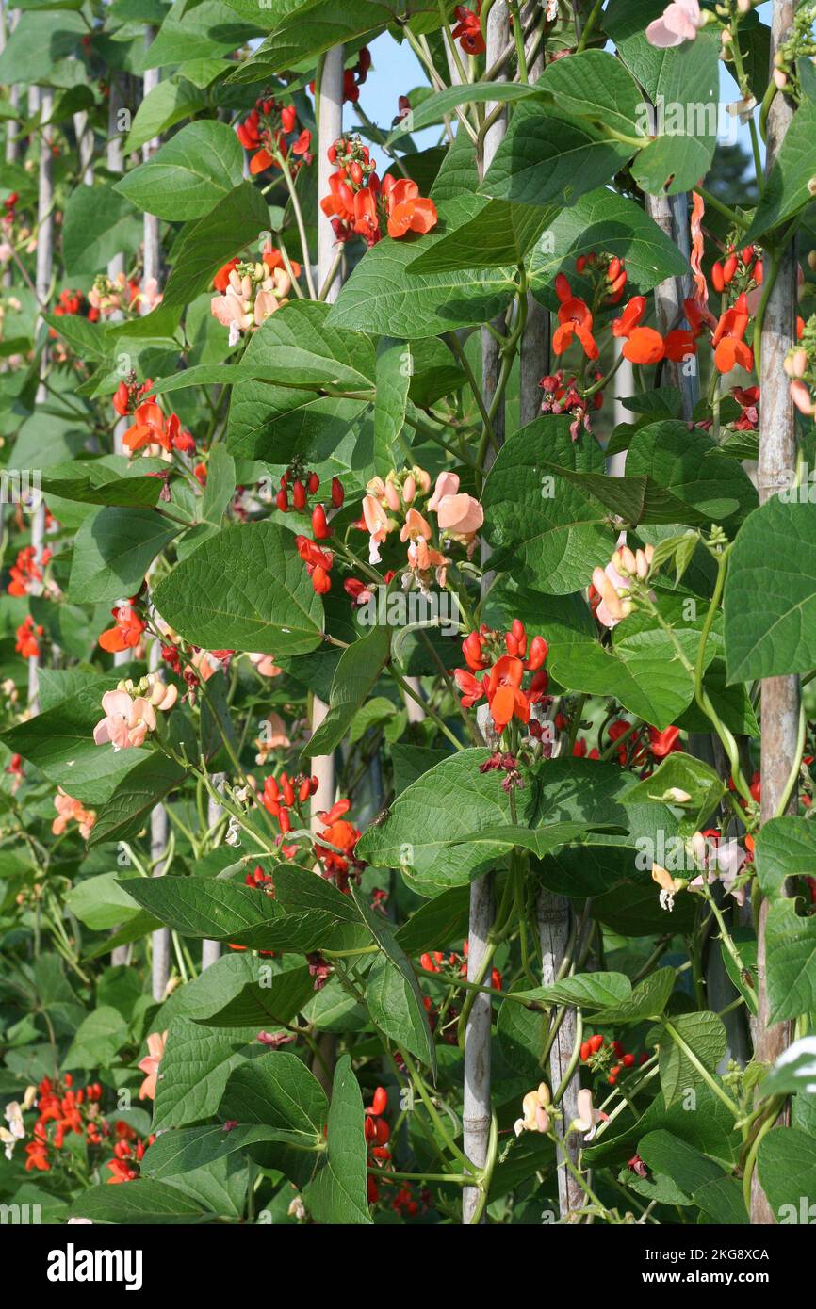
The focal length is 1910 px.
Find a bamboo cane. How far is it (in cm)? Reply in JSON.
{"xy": [334, 289], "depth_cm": 130.8}
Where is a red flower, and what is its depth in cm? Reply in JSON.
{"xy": [573, 321], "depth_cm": 104.5}
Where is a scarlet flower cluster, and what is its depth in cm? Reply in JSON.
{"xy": [503, 671], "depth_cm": 101.5}
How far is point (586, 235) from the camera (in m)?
1.035
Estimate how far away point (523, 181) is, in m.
0.919
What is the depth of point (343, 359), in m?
1.168
